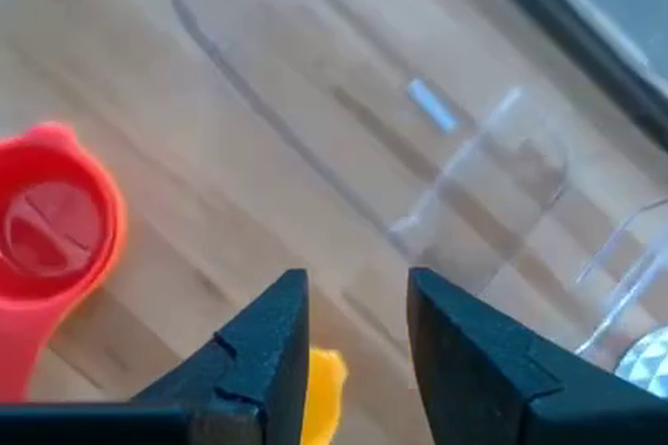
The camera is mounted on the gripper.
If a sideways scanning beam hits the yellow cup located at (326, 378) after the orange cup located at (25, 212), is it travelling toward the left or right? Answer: right
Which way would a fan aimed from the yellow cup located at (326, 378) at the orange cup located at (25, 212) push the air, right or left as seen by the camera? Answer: left
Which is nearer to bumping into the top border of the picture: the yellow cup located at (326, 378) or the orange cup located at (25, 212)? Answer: the orange cup
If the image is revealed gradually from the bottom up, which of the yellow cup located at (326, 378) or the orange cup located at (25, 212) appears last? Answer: the orange cup
